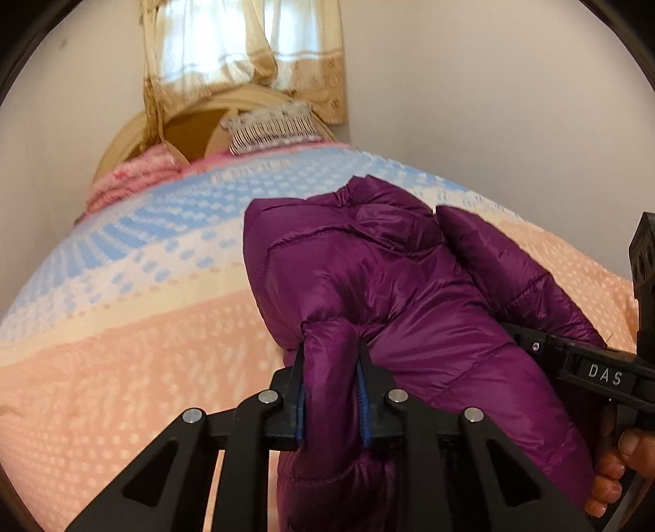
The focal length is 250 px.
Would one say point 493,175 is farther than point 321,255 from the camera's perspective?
Yes

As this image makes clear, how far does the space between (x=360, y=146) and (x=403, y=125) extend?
0.37m

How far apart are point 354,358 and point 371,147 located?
1.90 metres

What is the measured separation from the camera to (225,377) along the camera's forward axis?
16.3cm

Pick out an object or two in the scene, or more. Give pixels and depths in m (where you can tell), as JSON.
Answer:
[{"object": "headboard", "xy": [197, 123], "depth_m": 1.153}, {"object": "bed cover", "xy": [123, 348], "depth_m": 0.182}, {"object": "shiny purple puffer jacket", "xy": [369, 266]}]

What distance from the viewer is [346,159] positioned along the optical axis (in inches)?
30.74

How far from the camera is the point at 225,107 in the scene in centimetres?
116.3

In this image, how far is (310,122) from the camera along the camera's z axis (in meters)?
1.29

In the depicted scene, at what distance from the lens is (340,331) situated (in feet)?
0.33

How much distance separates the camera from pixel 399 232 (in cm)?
16.1

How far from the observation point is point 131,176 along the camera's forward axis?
33.30 inches

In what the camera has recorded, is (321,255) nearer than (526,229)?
Yes

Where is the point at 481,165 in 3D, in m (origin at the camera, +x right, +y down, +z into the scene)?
(0.850, -0.660, 1.120)

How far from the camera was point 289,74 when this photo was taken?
121.3 centimetres

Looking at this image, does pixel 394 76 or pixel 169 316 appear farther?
pixel 394 76

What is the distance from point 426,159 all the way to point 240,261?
5.417 ft

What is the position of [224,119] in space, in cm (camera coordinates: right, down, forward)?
(-63.2, -99.5, 120.4)

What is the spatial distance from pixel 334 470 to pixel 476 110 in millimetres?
1565
